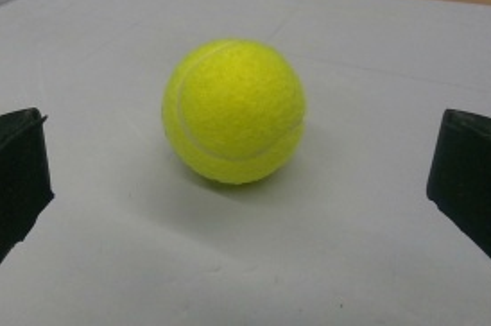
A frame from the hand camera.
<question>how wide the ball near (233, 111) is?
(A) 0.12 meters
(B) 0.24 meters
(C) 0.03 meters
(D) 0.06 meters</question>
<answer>(D)</answer>
